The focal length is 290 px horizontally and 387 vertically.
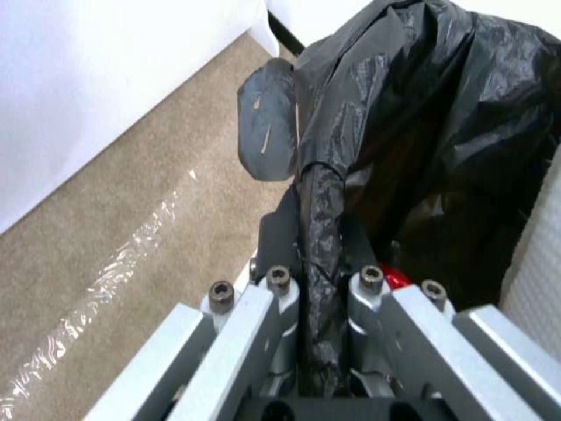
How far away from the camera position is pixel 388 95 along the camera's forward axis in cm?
13.9

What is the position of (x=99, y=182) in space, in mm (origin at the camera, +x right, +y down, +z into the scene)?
(-377, -44, 596)

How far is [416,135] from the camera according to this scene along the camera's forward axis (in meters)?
0.168

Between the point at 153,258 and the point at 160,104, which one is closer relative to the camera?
the point at 153,258

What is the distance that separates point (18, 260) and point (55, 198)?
0.104 metres

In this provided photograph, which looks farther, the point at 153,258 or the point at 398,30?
the point at 153,258

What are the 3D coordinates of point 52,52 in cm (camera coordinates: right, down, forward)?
(-31.6, -16.5, 39.6)

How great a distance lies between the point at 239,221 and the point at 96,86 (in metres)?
0.360

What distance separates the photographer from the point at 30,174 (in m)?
0.467

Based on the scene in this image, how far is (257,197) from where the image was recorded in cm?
77.3

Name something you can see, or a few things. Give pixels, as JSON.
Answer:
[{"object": "black bag", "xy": [445, 117]}]

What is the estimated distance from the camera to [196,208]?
0.674m

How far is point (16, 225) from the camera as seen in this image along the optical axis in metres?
0.499

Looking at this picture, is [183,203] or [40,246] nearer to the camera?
[40,246]

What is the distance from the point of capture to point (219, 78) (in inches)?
35.49

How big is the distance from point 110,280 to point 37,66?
28.5 centimetres

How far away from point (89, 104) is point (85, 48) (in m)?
0.090

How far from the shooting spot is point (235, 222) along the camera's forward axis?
2.325 ft
